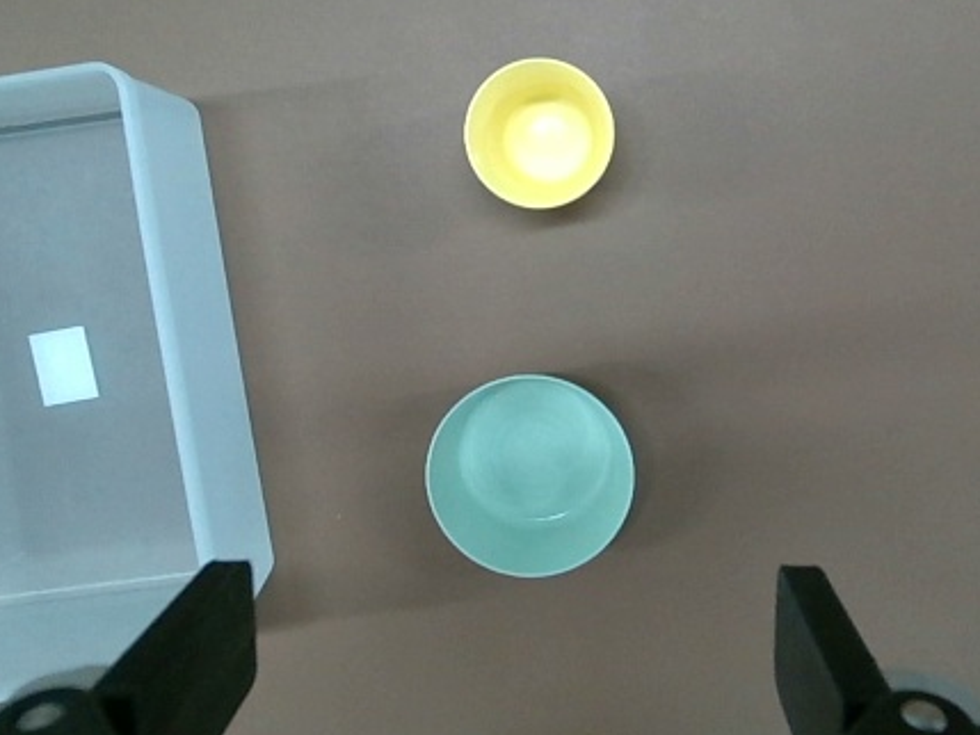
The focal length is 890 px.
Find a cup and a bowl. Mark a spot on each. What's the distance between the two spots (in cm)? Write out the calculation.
Cup: at (540, 135), depth: about 51.8 cm
Bowl: at (528, 471), depth: about 54.1 cm
Gap across the image: about 20.2 cm
Depth gap = 54.1 - 51.8 = 2.3 cm
Total distance = sqrt(gap across the image^2 + depth gap^2) = sqrt(20.2^2 + 2.3^2) = 20.3 cm
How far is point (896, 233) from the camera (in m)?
0.527
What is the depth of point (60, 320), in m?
0.528
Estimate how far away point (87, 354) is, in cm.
53.0
